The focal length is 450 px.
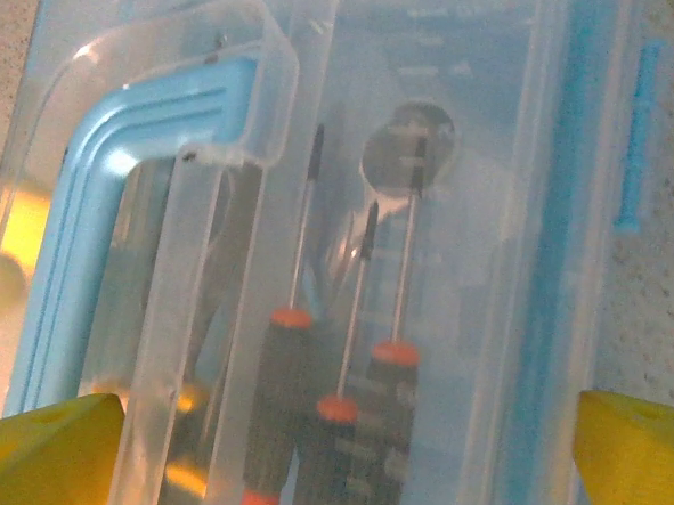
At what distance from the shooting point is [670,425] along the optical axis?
7.3 cm

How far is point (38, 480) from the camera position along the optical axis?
0.069 m

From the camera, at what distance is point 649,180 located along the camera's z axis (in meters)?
0.161

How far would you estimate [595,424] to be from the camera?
8.4 cm

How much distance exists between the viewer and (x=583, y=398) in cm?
8.9

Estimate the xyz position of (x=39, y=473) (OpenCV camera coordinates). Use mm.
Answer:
(-47, 35, 69)

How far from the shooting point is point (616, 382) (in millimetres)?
160

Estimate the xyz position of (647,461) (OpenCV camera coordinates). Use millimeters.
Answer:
(50, 34, 71)

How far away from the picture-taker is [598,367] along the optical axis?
163mm

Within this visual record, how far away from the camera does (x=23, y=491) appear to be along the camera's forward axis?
0.218 ft

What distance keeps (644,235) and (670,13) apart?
89mm

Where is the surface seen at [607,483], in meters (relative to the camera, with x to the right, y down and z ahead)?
(0.050, 0.043, 0.081)

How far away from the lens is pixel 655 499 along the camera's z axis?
6.9 centimetres
